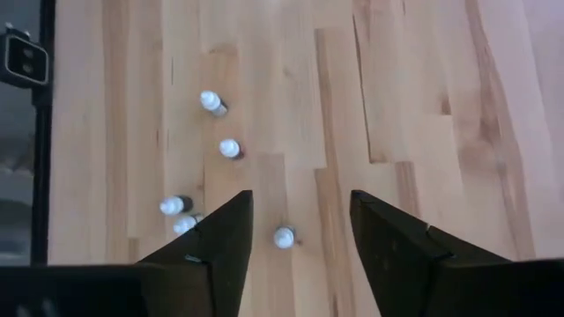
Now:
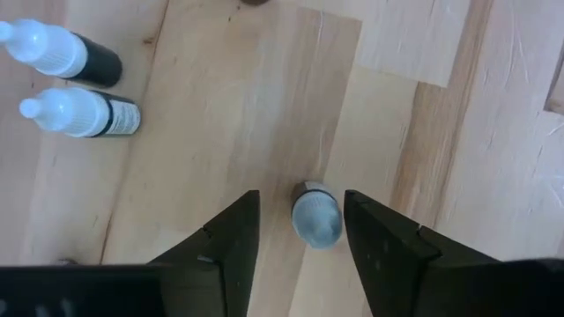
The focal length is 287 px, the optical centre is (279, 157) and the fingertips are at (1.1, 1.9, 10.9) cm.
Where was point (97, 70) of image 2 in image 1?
[185, 206]
